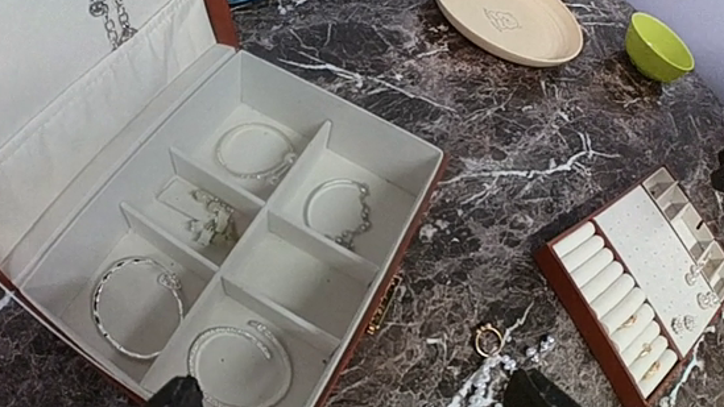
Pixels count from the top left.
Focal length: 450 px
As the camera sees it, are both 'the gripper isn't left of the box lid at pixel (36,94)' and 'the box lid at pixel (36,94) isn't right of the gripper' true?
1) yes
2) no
1
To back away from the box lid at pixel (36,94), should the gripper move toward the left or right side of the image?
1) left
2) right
2
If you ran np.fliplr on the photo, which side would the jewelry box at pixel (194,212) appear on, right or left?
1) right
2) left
1
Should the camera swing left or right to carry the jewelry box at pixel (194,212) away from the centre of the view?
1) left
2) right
2
